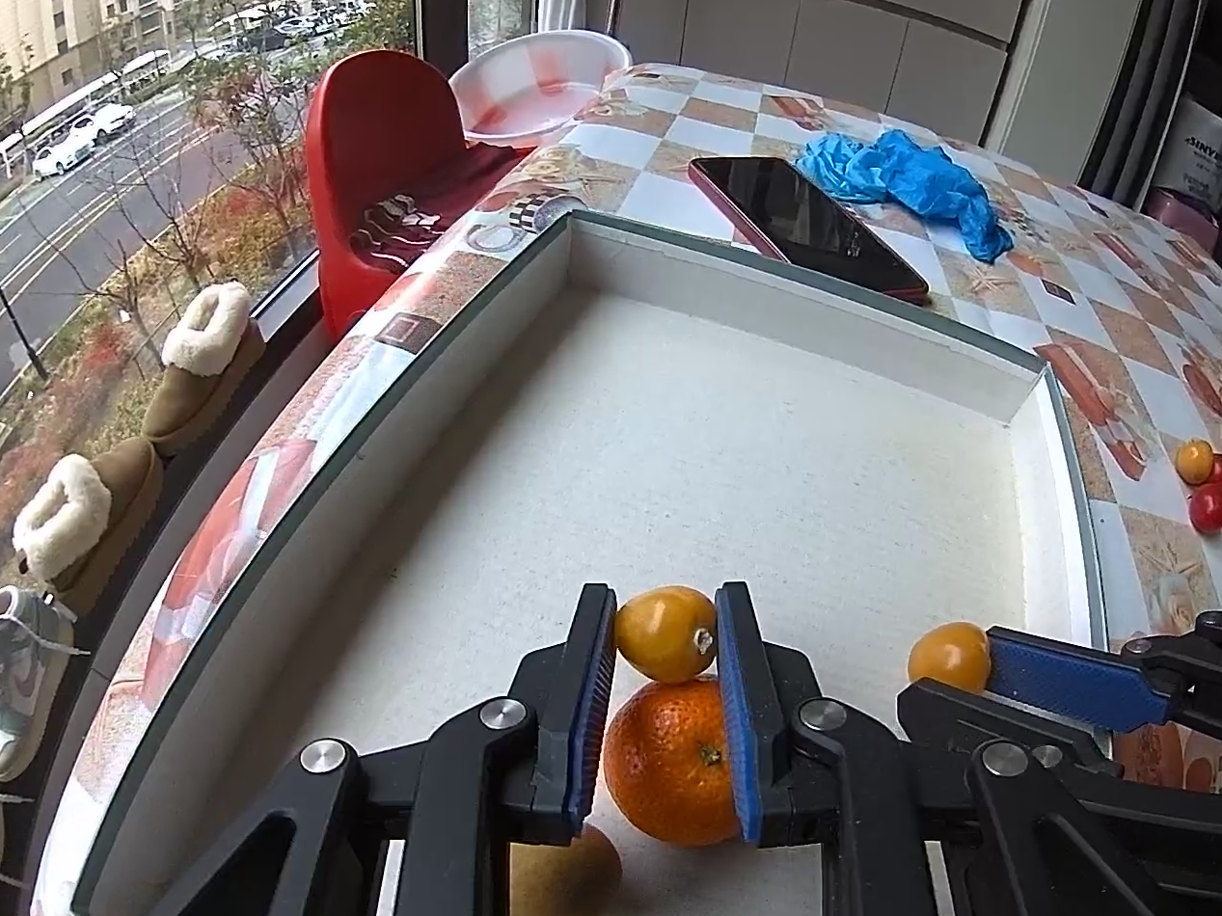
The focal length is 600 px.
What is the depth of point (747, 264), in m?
0.224
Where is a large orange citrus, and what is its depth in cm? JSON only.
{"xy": [677, 762], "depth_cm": 10.0}
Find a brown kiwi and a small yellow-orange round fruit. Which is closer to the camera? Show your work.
Brown kiwi: pixel (563, 878), depth ~ 8.7 cm
Small yellow-orange round fruit: pixel (667, 631), depth ~ 10.7 cm
Depths: 8.7 < 10.7
Closer to the camera: brown kiwi
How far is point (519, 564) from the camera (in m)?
0.158
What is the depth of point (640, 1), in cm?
122.4
